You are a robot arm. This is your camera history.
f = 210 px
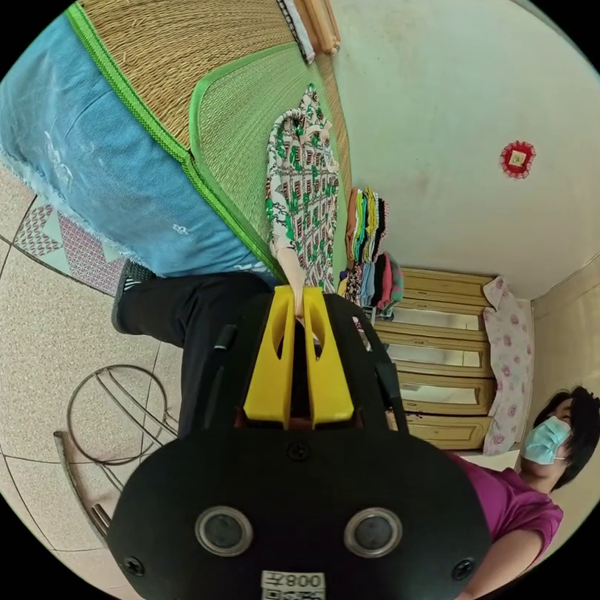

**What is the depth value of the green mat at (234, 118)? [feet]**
0.8 feet

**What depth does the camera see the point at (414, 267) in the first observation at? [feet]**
8.3 feet

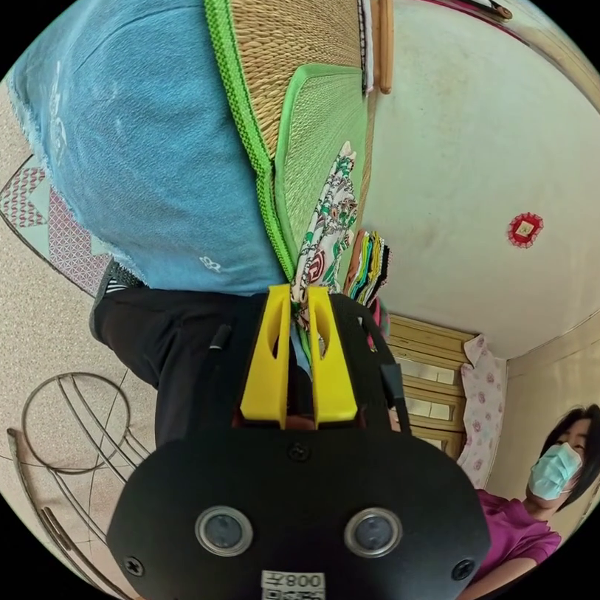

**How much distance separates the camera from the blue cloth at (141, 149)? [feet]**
0.3 feet

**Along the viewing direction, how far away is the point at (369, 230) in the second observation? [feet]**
5.5 feet

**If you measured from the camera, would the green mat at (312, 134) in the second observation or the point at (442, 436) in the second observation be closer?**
the green mat at (312, 134) in the second observation

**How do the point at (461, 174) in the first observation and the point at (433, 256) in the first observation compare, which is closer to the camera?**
the point at (461, 174) in the first observation

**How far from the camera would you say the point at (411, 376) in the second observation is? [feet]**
7.3 feet

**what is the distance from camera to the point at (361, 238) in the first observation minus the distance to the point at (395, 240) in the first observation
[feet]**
-2.4 feet

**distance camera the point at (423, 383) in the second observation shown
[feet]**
7.1 feet

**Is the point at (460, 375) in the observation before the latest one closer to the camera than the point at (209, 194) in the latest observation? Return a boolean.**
false

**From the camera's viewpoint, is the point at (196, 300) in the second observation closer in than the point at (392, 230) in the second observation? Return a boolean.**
true

